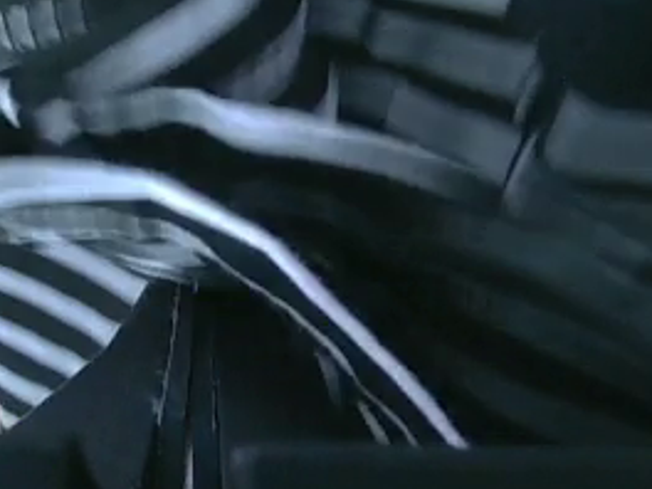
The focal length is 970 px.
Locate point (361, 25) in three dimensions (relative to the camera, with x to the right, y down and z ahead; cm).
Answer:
(0.5, -2.9, 12.7)

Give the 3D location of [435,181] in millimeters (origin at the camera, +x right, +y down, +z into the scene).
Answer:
(13, -8, 119)

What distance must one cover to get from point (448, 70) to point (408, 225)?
20 mm

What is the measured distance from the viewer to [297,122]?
12.2 cm

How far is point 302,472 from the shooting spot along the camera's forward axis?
3.5 cm

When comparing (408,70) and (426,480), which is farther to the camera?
(408,70)

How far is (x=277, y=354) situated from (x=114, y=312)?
0.206 feet

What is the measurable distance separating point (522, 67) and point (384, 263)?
3.1 centimetres

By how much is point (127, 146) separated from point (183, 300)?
0.024m

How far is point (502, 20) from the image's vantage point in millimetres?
112

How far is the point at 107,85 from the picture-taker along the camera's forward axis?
127mm

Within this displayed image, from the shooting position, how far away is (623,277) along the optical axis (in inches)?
4.31

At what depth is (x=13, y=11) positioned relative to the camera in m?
0.140

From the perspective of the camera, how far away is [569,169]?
110 mm

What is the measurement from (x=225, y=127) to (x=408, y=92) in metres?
0.024

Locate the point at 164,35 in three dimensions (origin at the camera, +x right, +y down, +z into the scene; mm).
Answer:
(-21, -28, 125)

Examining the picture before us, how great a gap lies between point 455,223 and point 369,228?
1.2cm

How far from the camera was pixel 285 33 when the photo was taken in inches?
5.15

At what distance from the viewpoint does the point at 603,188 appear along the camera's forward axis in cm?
10.8
